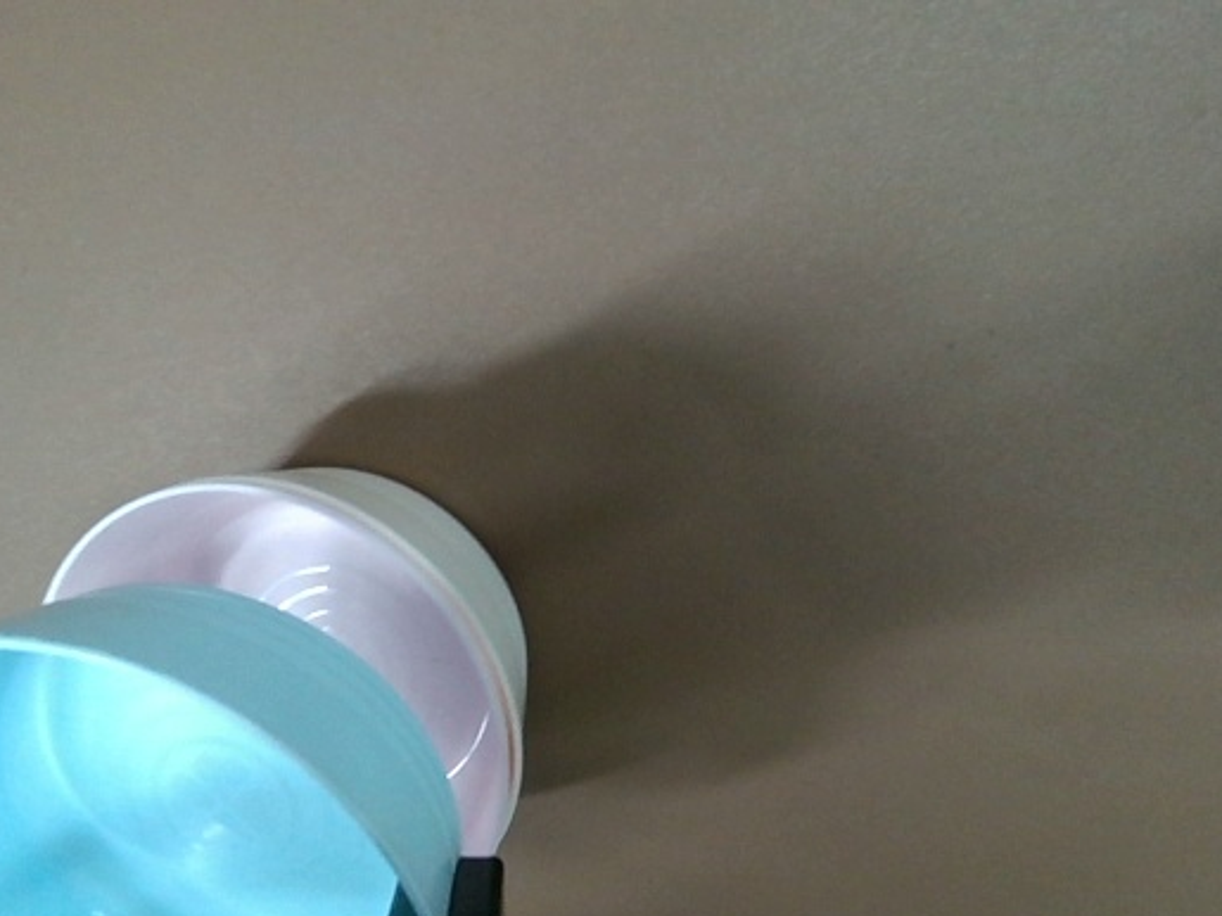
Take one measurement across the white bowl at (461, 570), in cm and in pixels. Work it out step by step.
True size ≈ 10.1 cm
Opposite edges: (149, 496), (523, 722)
Size in pixels = √((523 - 149)² + (722 - 496)²) = 437 px
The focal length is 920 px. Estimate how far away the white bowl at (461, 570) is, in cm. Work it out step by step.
Distance from the camera = focal length · true size / size in pixels = 920 · 10.1 / 437 = 21.3 cm
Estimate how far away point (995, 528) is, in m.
0.197
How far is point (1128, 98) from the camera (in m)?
0.163
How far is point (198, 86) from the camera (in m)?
0.208
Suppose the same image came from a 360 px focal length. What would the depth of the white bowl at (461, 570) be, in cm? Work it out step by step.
Distance from the camera = focal length · true size / size in pixels = 360 · 10.1 / 437 = 8.3 cm
